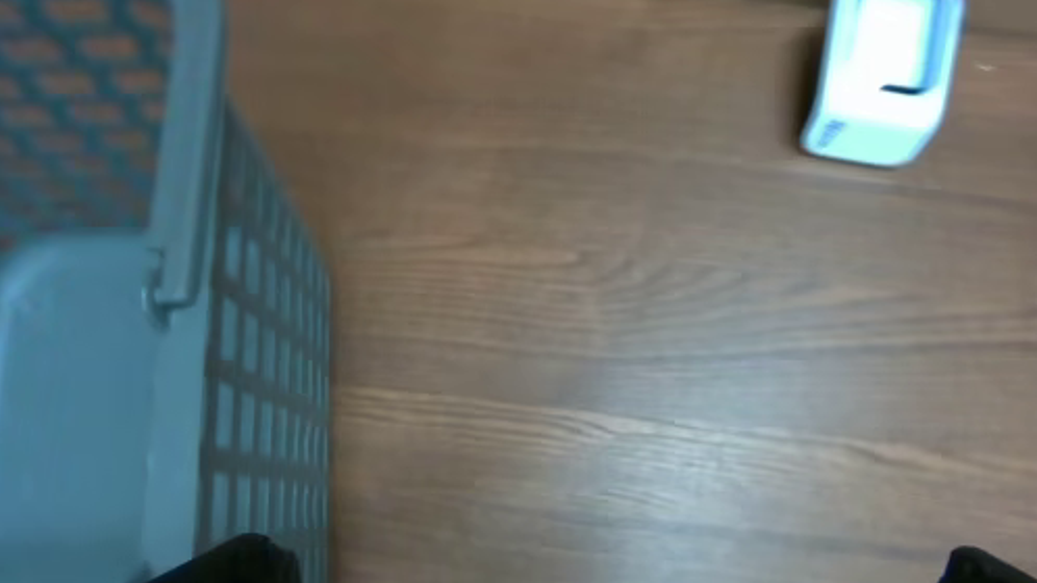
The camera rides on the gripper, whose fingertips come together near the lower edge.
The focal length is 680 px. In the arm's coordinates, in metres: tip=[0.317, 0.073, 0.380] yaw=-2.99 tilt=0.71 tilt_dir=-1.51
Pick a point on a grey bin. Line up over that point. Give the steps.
Grey bin: pixel (78, 32)
Going straight down, the gripper lands at: (563, 524)
Gap right in the picture ≈ -0.226 m
Gap up in the picture ≈ 0.212 m
Picture right, in the arm's axes = (cos(yaw), sin(yaw)) = (cos(-2.99), sin(-2.99)) = (-0.989, -0.151)
Picture up, in the arm's axes = (-sin(yaw), cos(yaw)) = (0.151, -0.989)
Move = gap right × picture right + gap up × picture up = -0.226 × (-0.989, -0.151) + 0.212 × (0.151, -0.989) = (0.256, -0.176) m
Goal = tip + move = (0.317, 0.073) + (0.256, -0.176) = (0.573, -0.103) m
Distance to move = √(0.256² + (-0.176)²) = 0.311 m
Lined up before moving (within 0.02 m)? 0.311 ≥ 0.02, so no
